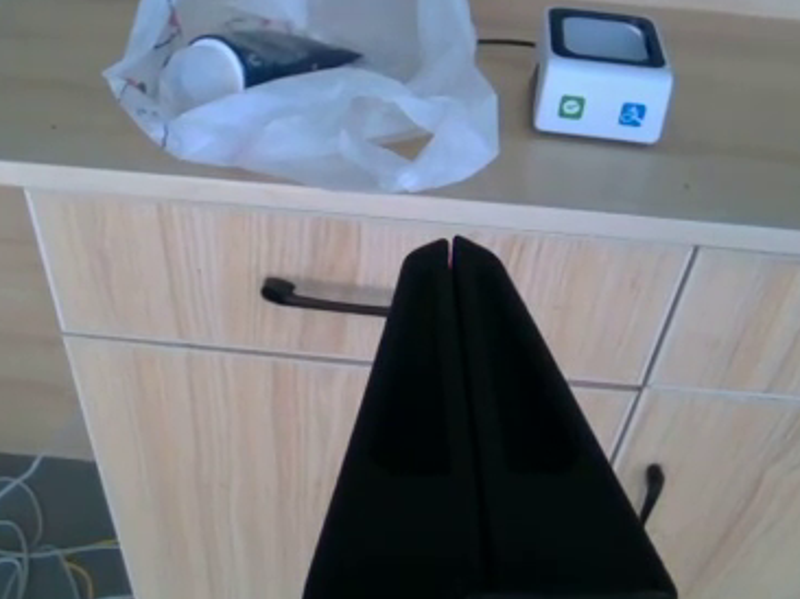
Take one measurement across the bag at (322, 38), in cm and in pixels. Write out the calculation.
Physical size ≈ 24.3 cm
Opposite edges: (130, 38), (475, 38)
Size in pixels = 475 - 130 = 345 px
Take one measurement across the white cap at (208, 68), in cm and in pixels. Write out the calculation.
Physical size ≈ 5.6 cm
Opposite edges: (161, 86), (237, 58)
Size in pixels = √((237 - 161)² + (86 - 58)²) = 81 px
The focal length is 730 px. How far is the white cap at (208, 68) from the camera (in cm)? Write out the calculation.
Depth = focal length · physical size / size in pixels = 730 · 5.6 / 81 = 50.5 cm
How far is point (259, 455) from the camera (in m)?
0.631
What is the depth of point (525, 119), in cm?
56.6
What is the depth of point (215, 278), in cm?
51.2
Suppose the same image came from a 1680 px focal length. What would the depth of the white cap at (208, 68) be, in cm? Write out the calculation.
Depth = focal length · physical size / size in pixels = 1680 · 5.6 / 81 = 116.1 cm
